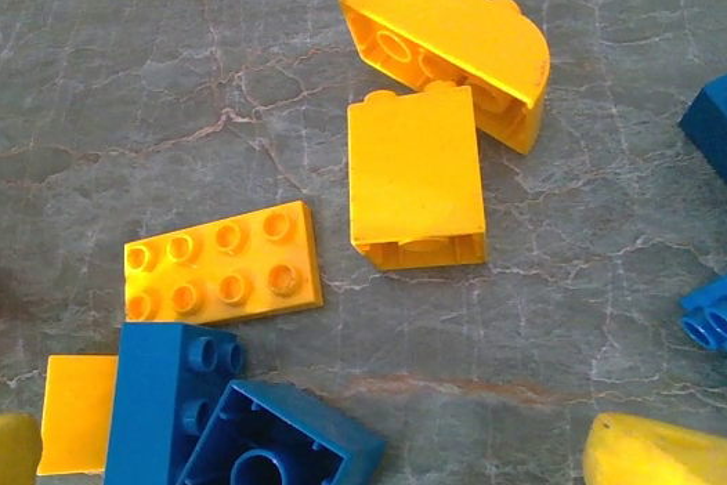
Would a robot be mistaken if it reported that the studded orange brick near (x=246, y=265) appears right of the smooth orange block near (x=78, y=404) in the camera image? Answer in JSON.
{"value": "no"}

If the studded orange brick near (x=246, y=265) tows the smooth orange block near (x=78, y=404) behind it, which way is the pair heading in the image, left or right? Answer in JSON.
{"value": "right"}

